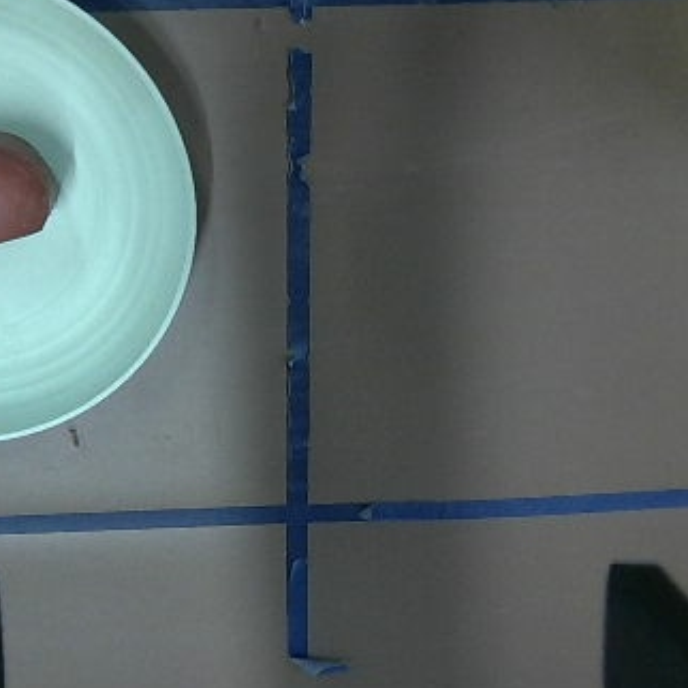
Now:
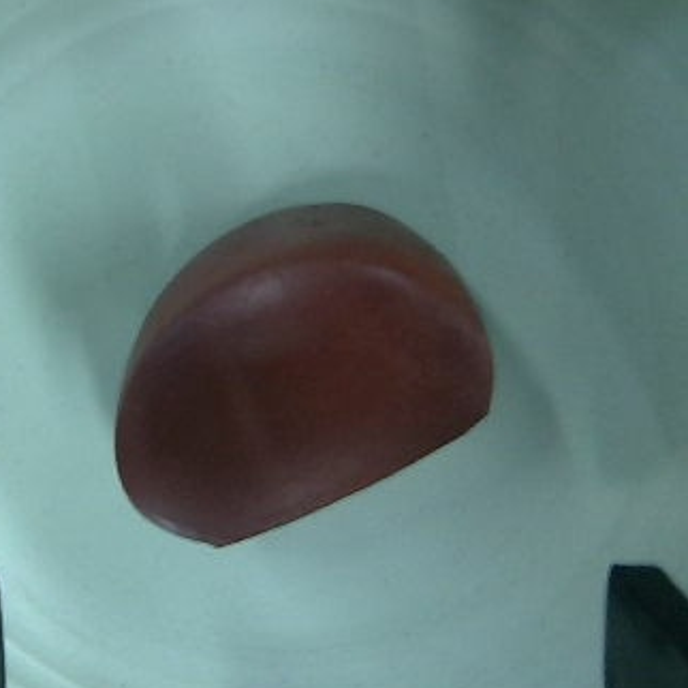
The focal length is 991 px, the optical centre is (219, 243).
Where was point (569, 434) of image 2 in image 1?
[88, 260]
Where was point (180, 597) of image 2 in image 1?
out of view
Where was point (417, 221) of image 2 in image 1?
[46, 151]
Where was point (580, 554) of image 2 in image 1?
[81, 314]
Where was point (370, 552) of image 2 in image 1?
out of view
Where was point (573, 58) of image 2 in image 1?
[119, 103]
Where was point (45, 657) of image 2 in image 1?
out of view
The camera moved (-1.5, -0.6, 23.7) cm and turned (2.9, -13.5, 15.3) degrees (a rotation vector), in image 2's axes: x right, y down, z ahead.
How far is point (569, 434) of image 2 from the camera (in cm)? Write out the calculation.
Same point in image 1: (88, 260)
Lens distortion: small
With the camera's turn undone = (88, 260) rotated by (-2.9, 13.5, -15.3) degrees = (336, 313)
Parallax in x = 336 - 569 = -233 px
Pixels from centre = 336 - 219 = 117 px
Depth = (focal length * move right - pixels from centre * move ahead) / parallax = (991 * (-1.5) - 117 * 23.7) / (-233) = (-1486.5 - 2772.9) / (-233) = -4259.4 / (-233) = 18.3 cm
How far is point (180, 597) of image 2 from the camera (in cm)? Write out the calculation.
Same point in image 1: out of view, so can't triangulate
Depth: about 20.3 cm
